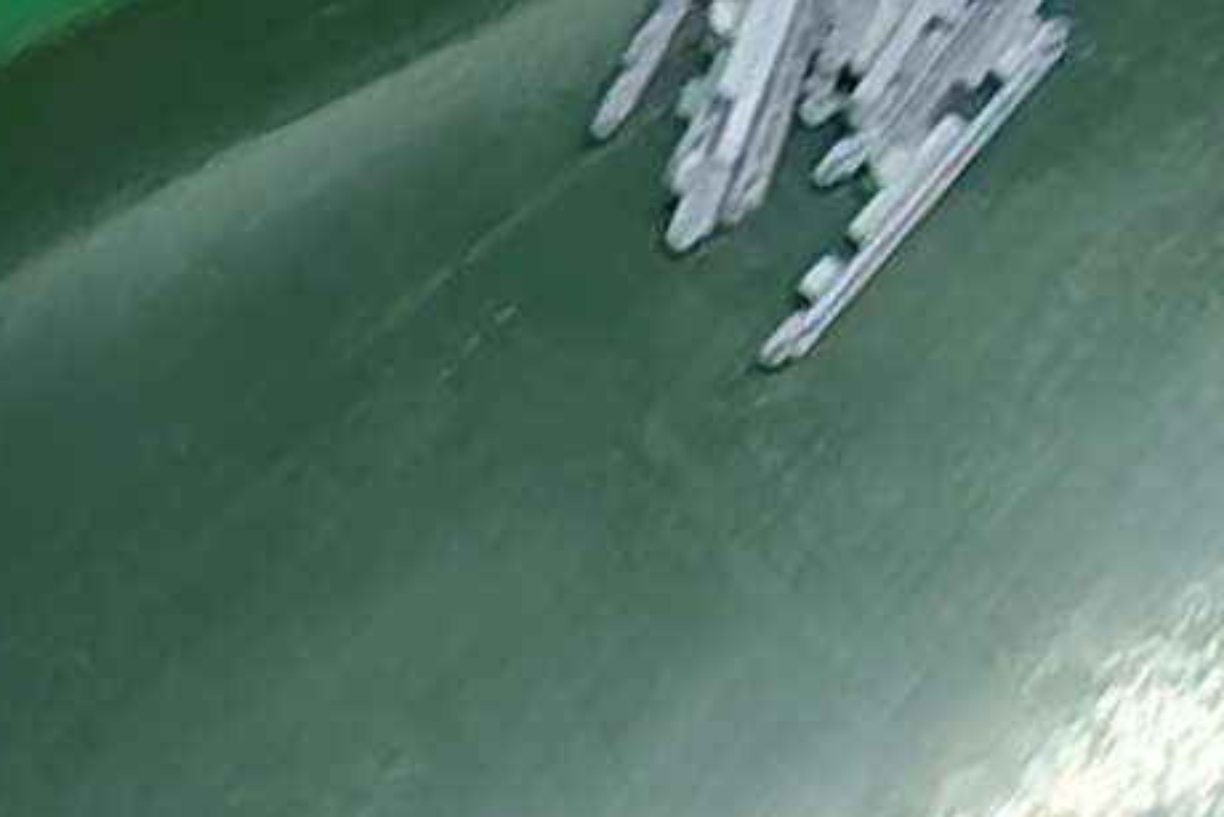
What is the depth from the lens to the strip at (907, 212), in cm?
34.9
